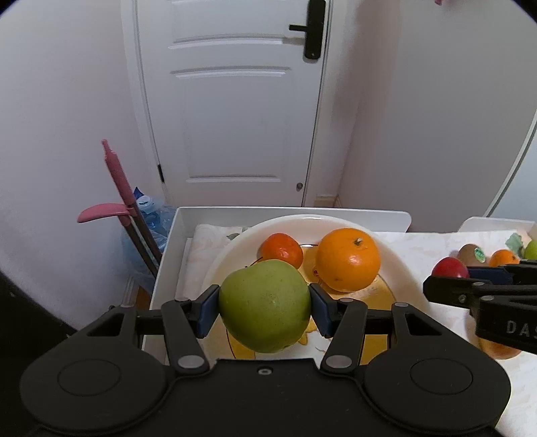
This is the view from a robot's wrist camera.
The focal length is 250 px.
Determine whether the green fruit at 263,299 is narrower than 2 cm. no
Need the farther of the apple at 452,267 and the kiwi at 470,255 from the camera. the kiwi
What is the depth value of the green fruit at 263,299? 11.6 cm
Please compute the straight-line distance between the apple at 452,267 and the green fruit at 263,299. 13.0 cm
